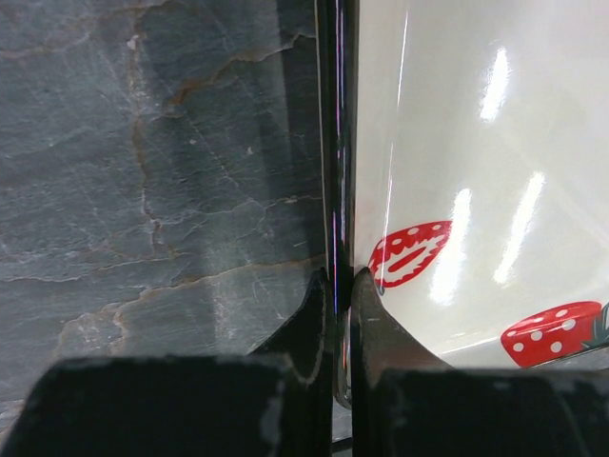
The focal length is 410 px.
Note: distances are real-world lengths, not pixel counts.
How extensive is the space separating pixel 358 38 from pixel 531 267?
0.450 ft

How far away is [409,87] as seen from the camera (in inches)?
4.37

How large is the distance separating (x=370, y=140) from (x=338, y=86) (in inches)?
0.81

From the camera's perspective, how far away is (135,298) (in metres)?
0.147

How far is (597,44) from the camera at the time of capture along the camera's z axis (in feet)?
0.365

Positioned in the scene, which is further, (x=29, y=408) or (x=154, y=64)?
(x=154, y=64)

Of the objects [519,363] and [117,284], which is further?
[519,363]

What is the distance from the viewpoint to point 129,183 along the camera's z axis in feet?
0.382

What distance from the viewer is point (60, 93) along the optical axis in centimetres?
9.8

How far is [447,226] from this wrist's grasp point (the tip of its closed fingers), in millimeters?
44

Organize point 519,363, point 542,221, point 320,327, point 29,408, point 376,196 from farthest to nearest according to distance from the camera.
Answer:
point 519,363 → point 542,221 → point 376,196 → point 320,327 → point 29,408

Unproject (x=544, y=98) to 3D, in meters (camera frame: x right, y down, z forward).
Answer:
(0.075, -0.041, 0.121)

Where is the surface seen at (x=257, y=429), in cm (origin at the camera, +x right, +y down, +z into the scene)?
(-0.3, 1.5, 3.1)

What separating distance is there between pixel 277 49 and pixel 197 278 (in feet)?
0.267

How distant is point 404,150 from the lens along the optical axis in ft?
0.410

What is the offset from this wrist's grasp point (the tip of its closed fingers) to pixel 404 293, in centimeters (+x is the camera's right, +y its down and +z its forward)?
(2.8, 0.9, 2.3)

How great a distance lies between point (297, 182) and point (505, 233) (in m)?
0.093

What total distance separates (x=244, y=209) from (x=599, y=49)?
4.61 inches

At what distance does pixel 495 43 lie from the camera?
0.106 meters

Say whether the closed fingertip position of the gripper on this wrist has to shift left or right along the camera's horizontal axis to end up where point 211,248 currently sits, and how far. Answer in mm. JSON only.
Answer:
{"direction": "left", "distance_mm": 44}

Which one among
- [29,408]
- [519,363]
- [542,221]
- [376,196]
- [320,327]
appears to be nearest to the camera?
[29,408]

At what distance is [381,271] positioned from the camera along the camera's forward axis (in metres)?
0.159

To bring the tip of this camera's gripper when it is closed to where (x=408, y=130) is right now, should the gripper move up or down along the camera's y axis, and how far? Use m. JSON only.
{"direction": "up", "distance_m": 0.048}

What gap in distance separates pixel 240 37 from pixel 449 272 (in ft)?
0.403

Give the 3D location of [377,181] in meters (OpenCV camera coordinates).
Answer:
(0.024, -0.015, 0.131)

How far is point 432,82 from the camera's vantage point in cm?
11.1

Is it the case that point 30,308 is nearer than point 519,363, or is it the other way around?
point 30,308
